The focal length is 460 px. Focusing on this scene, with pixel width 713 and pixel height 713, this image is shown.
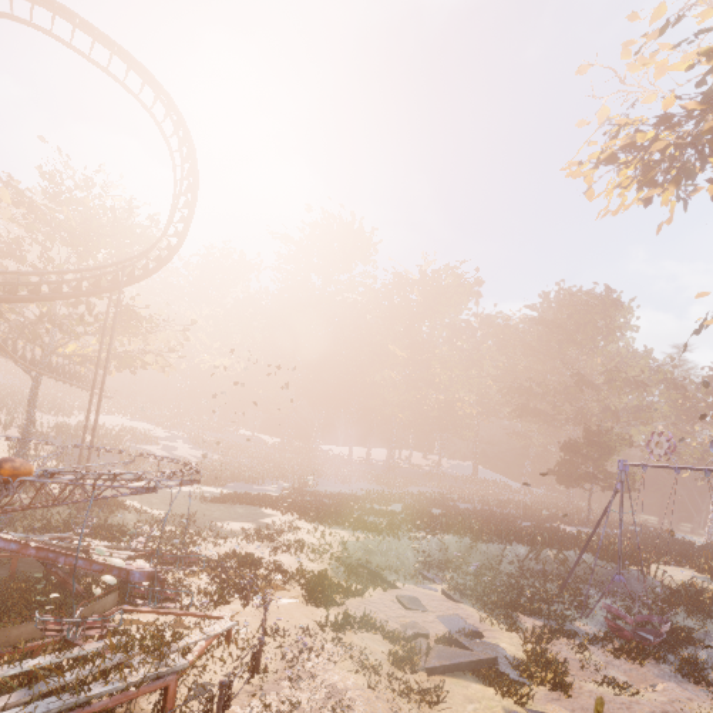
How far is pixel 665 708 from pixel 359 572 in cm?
1068

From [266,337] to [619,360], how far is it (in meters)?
49.5

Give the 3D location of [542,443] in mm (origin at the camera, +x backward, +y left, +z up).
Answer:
(-79051, -31391, -15125)

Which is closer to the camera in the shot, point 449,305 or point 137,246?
point 137,246

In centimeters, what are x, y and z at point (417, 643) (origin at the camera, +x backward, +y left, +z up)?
(-1264, -173, -828)

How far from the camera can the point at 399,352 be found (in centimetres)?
6575

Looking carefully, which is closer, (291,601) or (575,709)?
(575,709)

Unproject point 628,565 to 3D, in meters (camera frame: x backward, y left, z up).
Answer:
(-23.02, -13.46, -10.52)

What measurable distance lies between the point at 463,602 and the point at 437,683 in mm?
7189

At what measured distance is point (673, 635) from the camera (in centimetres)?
1682

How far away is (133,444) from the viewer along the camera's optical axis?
4349cm

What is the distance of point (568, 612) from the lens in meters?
18.0

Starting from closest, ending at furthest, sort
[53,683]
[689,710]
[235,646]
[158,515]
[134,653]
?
[53,683], [134,653], [235,646], [689,710], [158,515]

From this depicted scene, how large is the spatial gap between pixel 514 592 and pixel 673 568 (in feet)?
40.8

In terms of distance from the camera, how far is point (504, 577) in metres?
22.5

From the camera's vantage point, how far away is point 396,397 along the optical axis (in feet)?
226

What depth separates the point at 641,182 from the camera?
25811 mm

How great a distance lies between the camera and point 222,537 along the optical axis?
1971 cm

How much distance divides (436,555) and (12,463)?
21618mm

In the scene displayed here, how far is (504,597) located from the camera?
18664 mm

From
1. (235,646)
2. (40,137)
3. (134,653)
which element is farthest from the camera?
(40,137)

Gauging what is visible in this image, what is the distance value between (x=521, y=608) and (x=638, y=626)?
459 cm

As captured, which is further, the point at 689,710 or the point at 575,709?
the point at 689,710
